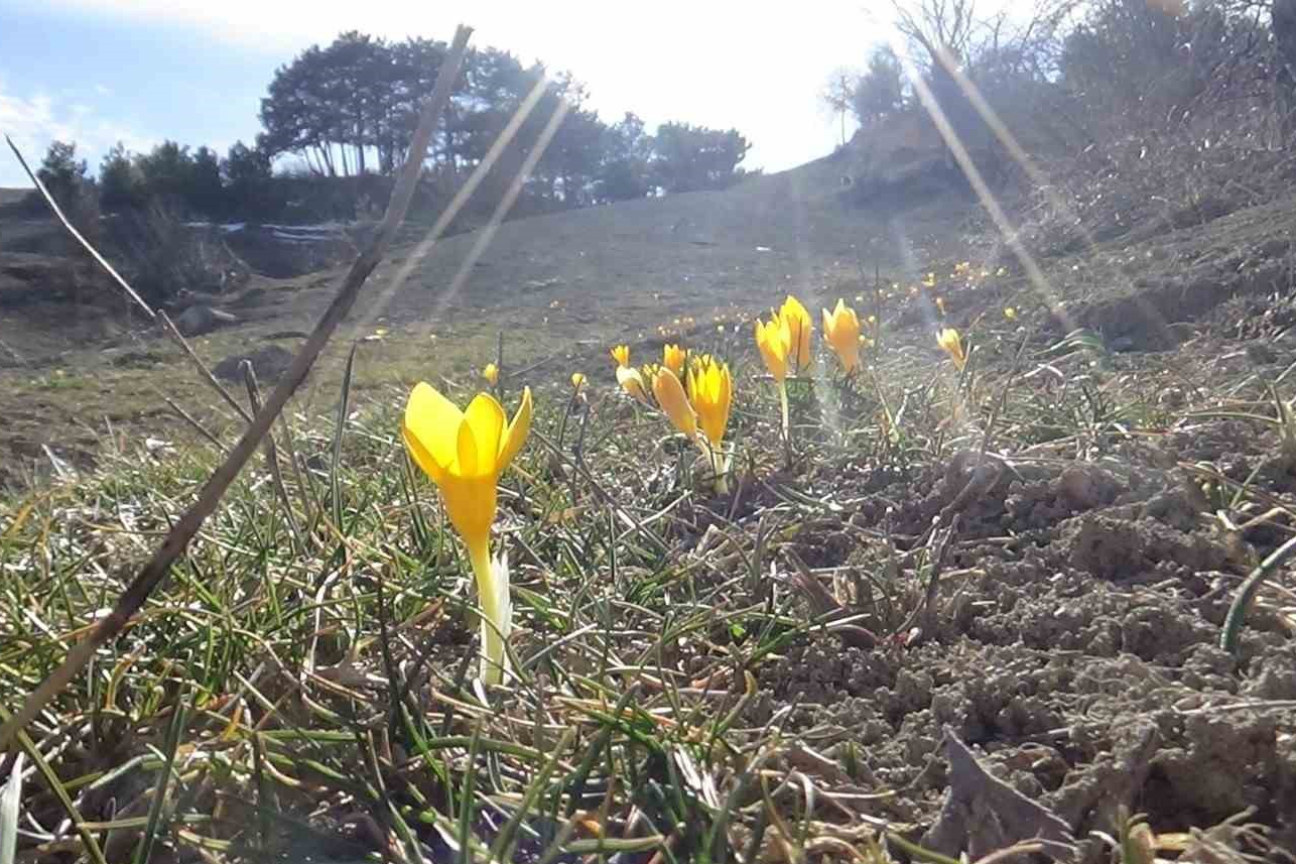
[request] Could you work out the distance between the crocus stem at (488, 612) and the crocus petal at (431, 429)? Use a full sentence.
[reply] Taking depth into account, the crocus stem at (488, 612) and the crocus petal at (431, 429) are 0.055 m apart.
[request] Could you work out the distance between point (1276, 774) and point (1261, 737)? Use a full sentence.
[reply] Taking depth into account, point (1276, 774) and point (1261, 737) are 0.008 m apart.
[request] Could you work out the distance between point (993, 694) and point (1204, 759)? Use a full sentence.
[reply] Taking depth into account, point (993, 694) and point (1204, 759) are 0.053 m apart.
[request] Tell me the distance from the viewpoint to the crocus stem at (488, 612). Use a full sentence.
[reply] The depth at the crocus stem at (488, 612) is 0.308 m.
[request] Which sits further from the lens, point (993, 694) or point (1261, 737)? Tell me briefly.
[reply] For point (1261, 737) versus point (993, 694), the deeper object is point (993, 694).
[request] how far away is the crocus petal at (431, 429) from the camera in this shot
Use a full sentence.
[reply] Relative to the camera, the crocus petal at (431, 429) sits at a depth of 0.281 m.
